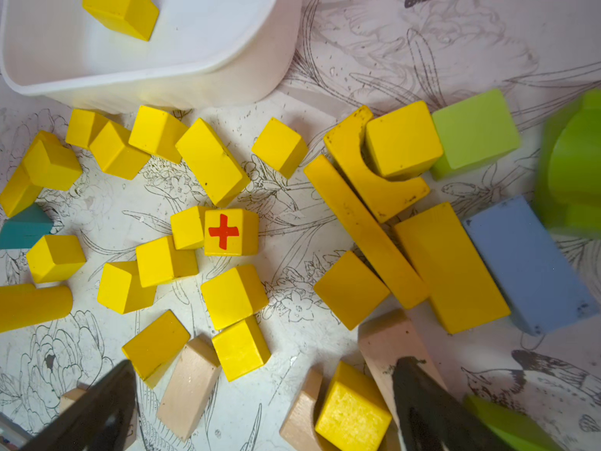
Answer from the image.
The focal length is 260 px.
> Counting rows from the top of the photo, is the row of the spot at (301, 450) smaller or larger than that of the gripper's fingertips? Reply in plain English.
The row number is larger for the spot at (301, 450).
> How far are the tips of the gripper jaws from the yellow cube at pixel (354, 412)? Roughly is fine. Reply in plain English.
About 0.08 metres.
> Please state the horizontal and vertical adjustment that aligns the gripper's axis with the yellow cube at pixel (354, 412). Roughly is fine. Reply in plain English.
It's 0.05 metres to the right and 0.05 metres down.
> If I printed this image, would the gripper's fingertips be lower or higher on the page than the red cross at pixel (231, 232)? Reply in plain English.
In the image, the gripper's fingertips appear lower than the red cross at pixel (231, 232).
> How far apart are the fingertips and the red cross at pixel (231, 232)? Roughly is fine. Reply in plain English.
Approximately 0.09 metres.
